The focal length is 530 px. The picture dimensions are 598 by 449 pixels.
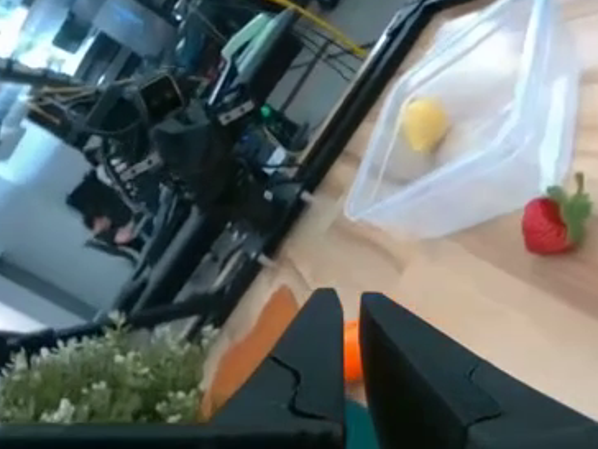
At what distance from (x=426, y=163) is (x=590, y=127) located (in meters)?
0.166

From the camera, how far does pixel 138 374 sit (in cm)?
32.3

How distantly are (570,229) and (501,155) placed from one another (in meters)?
0.054

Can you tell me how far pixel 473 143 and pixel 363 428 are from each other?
251mm

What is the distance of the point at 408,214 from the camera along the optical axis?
39.0cm

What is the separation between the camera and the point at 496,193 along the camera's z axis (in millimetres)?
345

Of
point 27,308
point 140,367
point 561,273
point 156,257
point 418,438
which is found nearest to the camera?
point 418,438

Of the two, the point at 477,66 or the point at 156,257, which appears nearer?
the point at 477,66

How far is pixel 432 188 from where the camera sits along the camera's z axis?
348mm

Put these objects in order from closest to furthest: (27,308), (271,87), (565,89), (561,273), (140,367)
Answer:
1. (561,273)
2. (140,367)
3. (565,89)
4. (271,87)
5. (27,308)

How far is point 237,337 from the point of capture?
2.277ft

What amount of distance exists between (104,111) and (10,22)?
12.767 feet

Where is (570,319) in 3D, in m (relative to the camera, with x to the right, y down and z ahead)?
(0.140, 0.049, 0.277)

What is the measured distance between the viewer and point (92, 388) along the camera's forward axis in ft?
1.032

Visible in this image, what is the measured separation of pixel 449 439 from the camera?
0.063 meters

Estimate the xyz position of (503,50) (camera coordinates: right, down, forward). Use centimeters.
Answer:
(16.1, -13.7, 42.2)

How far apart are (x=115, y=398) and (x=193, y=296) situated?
0.462 m

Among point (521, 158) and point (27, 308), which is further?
point (27, 308)

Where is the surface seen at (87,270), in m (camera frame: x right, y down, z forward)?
(-1.738, 0.378, 4.343)

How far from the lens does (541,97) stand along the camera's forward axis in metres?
0.318

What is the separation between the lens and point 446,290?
1.247 ft

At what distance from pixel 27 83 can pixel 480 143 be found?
3.984m

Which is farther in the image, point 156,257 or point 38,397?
point 156,257
